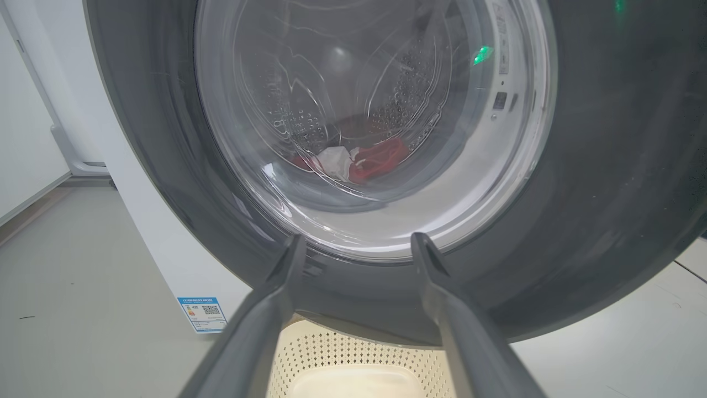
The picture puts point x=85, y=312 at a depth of 0.407 meters.
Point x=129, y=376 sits 0.365 meters from the camera.
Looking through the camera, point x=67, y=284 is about 0.430 meters away.
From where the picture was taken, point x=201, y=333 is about 0.444 meters away.
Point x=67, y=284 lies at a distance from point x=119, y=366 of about 0.186 meters.
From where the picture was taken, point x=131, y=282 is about 0.463 meters away.
